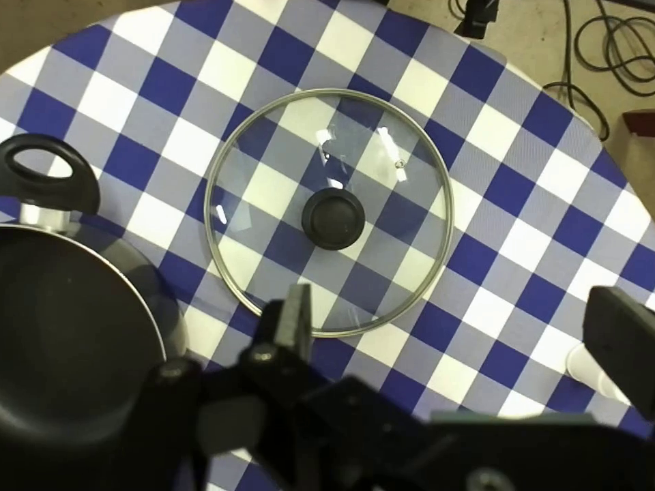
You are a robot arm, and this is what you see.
estimated 3D distance, point (x=419, y=189) to point (x=269, y=351): 41.8 centimeters
line length point (x=430, y=126) to point (x=391, y=329): 21.4 centimeters
Euclidean point (x=48, y=362)–point (x=604, y=98): 130.7 centimeters
depth reading for point (x=48, y=362): 52.7 centimeters
nearest pick (point (x=604, y=98), point (x=430, y=126)): point (x=430, y=126)
